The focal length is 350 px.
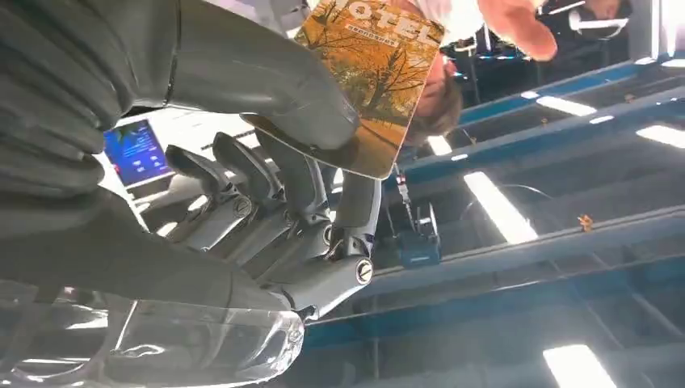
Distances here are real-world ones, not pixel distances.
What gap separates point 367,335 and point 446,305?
60.7 cm

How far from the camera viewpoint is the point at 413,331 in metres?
2.382

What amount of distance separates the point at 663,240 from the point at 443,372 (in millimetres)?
1565

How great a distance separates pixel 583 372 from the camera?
56.74 inches

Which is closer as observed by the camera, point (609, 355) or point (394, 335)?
point (609, 355)

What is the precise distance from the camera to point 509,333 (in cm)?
211.2

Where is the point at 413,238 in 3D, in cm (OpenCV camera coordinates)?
(44.0, 26.4, 218.3)

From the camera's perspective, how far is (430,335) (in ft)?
7.565

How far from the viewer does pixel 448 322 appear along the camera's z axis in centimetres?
234.1

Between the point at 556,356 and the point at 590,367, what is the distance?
132 millimetres

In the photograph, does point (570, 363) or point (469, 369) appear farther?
point (469, 369)

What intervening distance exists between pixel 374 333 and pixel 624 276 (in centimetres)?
157.5

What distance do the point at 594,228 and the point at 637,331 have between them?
62.7 centimetres

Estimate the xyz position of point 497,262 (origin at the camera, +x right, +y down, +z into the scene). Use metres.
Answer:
(1.058, 0.453, 2.396)

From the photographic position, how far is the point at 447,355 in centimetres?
211.8

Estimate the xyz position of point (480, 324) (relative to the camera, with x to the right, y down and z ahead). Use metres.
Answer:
(0.881, 0.825, 2.241)

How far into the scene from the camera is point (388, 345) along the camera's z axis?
7.685 ft

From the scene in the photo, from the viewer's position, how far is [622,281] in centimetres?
203.7

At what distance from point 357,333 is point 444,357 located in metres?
0.640

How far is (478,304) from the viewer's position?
2256mm
